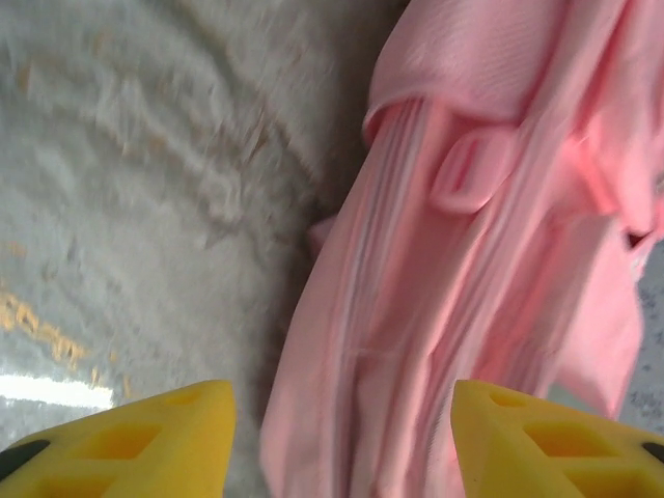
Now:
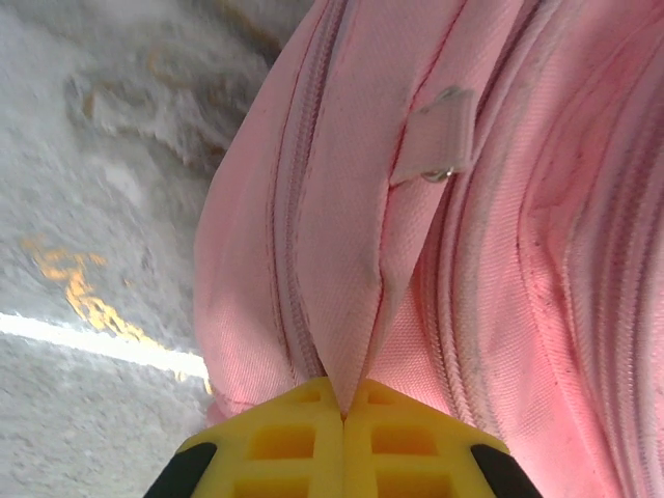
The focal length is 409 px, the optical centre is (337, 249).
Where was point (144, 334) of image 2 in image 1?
[61, 333]
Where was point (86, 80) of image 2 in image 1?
[23, 49]
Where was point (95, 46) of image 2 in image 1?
[38, 15]
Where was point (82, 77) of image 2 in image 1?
[18, 45]
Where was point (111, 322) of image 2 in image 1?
[24, 320]
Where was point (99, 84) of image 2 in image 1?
[37, 57]
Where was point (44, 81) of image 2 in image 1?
out of view
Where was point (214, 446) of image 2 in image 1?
on the gripper
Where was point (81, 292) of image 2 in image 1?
out of view
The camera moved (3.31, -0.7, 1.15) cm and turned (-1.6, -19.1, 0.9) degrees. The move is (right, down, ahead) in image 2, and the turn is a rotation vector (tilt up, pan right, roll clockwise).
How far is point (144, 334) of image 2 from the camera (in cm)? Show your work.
Match in image 1: (61, 333)
Lens distortion: small
With the camera's turn undone = (61, 333) rotated by (1.6, 19.1, -0.9) degrees = (230, 313)
Parallax in x = 230 − 144 = 86 px
Pixels from centre = 230 − 337 = -107 px
Depth = (focal length × move right − pixels from centre × move ahead) / parallax = (409 × 3.31 − (-107) × 1.15) / 86 = (1353.79 − (-123.05)) / 86 = 1476.84 / 86 = 17.2 cm
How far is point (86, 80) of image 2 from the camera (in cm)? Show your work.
Match in image 1: (23, 49)
Lens distortion: small
With the camera's turn undone = (23, 49) rotated by (1.6, 19.1, -0.9) degrees = (196, 73)
Parallax in x = 196 − 86 = 110 px
Pixels from centre = 196 − 337 = -141 px
Depth = (focal length × move right − pixels from centre × move ahead) / parallax = (409 × 3.31 − (-141) × 1.15) / 110 = (1353.79 − (-162.15)) / 110 = 1515.94 / 110 = 13.8 cm
